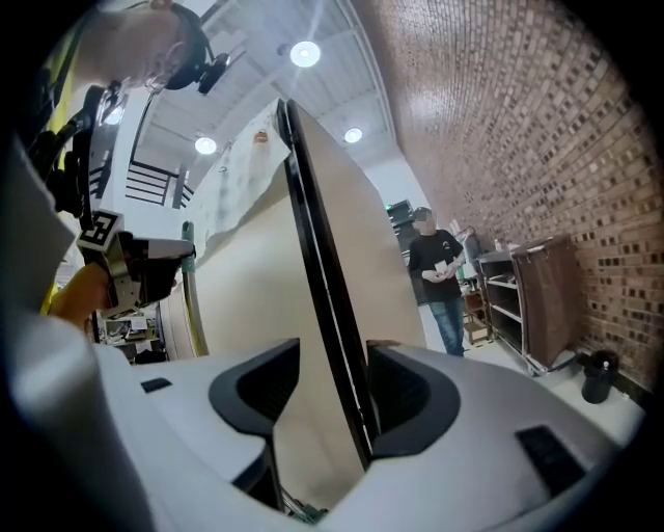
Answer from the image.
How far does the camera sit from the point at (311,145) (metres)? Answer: 0.345 metres
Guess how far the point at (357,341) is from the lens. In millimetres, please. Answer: 247 millimetres
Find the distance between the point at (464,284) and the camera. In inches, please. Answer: 68.6 inches
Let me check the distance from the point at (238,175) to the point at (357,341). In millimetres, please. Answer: 519 millimetres
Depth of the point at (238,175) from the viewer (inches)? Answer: 14.9 inches
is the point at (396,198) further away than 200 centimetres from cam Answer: yep
